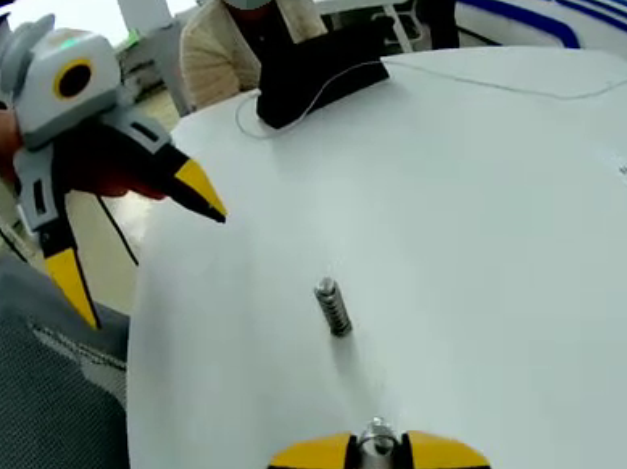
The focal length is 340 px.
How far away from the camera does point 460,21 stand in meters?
2.989

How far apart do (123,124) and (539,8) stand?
3.035 m

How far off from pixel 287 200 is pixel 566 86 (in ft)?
1.777

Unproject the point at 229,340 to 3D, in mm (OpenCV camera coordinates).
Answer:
(-70, 83, 258)

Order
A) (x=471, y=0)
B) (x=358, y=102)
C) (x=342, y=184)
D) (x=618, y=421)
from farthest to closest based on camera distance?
(x=471, y=0) → (x=358, y=102) → (x=342, y=184) → (x=618, y=421)

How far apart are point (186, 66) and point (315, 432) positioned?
84.6cm

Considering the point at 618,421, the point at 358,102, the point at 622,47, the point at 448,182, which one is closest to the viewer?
the point at 618,421

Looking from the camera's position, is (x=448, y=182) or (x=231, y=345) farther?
(x=448, y=182)

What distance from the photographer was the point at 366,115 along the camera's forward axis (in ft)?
1.486

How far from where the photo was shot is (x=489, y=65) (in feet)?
1.760

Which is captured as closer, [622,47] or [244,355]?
[244,355]

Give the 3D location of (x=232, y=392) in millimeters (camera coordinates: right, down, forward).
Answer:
(-64, 113, 227)

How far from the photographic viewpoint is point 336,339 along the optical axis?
0.779 feet

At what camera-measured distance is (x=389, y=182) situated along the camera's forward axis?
0.342 metres

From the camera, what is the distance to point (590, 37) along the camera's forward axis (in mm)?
1469

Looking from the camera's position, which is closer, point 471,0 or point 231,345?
point 231,345

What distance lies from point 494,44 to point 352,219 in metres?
3.422

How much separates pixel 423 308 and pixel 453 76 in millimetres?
458

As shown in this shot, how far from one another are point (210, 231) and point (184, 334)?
4.79 inches

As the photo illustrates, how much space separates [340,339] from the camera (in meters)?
0.236

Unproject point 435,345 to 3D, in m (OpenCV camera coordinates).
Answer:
(0.084, 0.077, 0.214)

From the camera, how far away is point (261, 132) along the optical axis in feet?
1.590

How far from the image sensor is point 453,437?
6.63 inches
